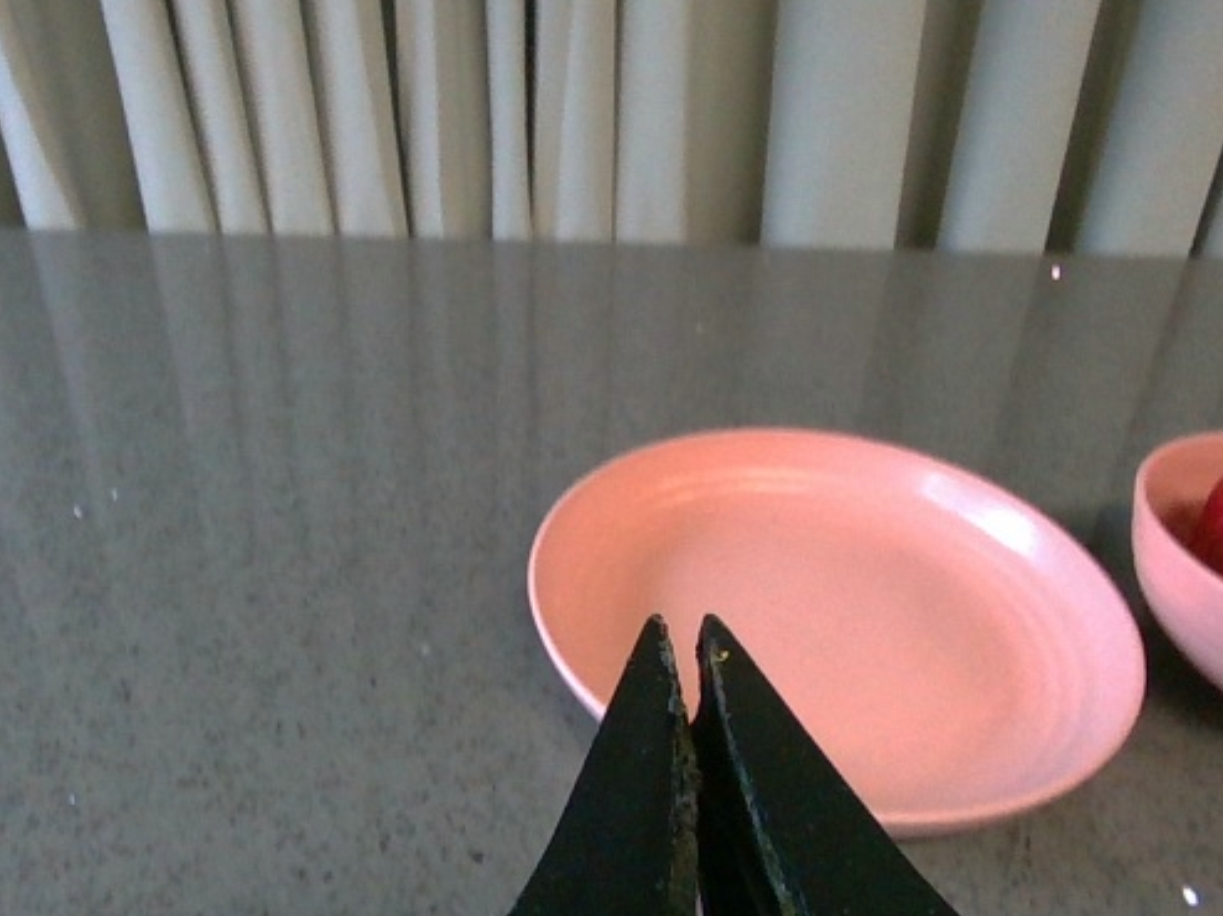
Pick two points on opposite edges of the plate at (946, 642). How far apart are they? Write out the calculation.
Real size ≈ 19.5 cm
Edges: (557, 503), (1127, 732)
Size in pixels = √((1127 − 557)² + (732 − 503)²) = 614 px
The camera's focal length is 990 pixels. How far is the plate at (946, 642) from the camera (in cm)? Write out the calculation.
Distance = focal length × real size / size in pixels = 990 × 19.5 / 614 = 31.4 cm
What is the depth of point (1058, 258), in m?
0.735
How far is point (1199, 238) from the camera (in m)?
0.722
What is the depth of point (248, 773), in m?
0.293
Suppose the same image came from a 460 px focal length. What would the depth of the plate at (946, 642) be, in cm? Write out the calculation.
Distance = focal length × real size / size in pixels = 460 × 19.5 / 614 = 14.6 cm
